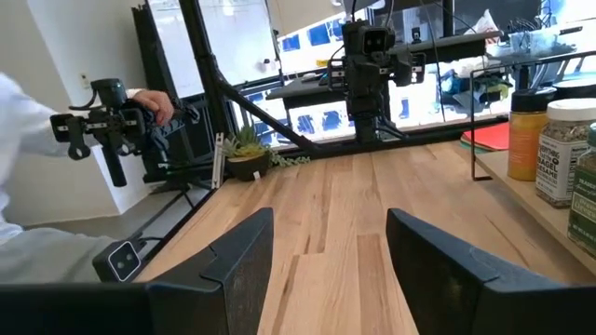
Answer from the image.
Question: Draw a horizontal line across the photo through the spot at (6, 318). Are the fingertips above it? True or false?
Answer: True

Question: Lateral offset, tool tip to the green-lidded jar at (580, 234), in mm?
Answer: Right by 233 mm

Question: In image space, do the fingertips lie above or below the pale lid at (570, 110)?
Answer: Below

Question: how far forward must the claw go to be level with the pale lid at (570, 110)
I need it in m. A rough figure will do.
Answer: 0.20 m

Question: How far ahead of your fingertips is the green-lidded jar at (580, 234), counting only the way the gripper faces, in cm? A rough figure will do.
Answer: 13 cm

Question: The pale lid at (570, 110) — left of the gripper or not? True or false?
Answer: False

